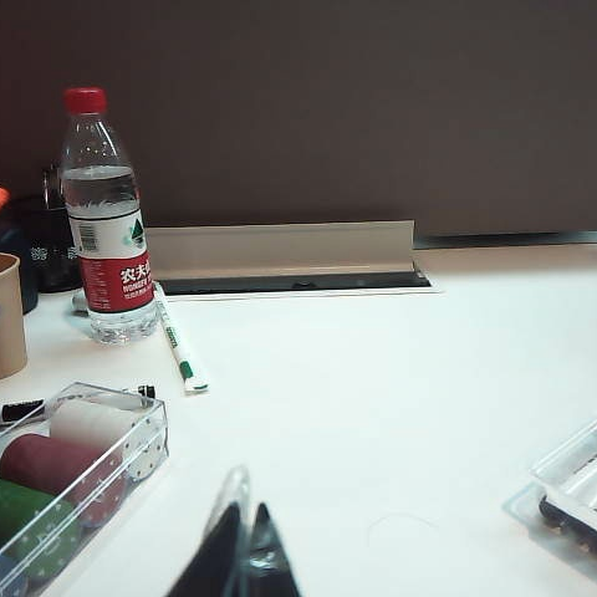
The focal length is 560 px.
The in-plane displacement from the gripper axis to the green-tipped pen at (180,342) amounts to 10.5 cm left and 20.8 cm down.
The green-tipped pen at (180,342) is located 43.8 cm from the end effector's fingertips.
